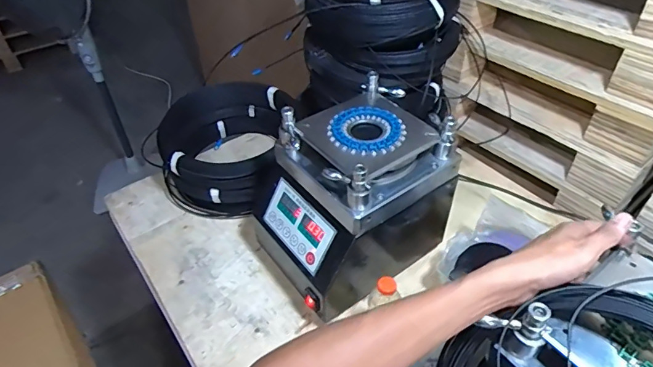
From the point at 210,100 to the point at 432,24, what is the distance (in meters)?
0.532

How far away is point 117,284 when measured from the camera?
161.4cm

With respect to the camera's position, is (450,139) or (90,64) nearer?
(450,139)

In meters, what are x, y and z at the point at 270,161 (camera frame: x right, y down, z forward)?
(-0.109, -0.044, 0.841)

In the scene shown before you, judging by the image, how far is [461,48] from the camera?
3.491 feet

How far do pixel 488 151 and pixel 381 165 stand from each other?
59.7cm

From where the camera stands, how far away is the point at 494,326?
433 mm

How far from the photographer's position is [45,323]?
88.1 centimetres

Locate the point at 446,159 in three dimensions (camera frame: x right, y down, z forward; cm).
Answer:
(18.5, -3.8, 66.8)

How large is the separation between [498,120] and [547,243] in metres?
0.830

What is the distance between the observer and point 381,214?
0.624m

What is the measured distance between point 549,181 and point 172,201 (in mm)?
881

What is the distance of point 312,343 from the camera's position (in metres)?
0.377

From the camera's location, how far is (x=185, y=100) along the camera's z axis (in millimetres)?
1020

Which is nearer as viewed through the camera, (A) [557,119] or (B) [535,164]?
(A) [557,119]

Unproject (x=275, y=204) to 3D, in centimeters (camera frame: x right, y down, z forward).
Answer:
(-8.7, 3.6, 73.3)

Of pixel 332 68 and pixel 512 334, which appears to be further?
pixel 332 68

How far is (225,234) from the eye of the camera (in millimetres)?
882

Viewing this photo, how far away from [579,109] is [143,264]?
0.994 meters

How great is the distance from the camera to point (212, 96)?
1.042 metres

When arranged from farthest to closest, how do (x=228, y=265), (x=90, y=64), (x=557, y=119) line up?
(x=90, y=64), (x=557, y=119), (x=228, y=265)

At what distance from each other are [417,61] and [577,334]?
0.654 m

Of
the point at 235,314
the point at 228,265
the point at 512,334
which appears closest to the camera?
the point at 512,334
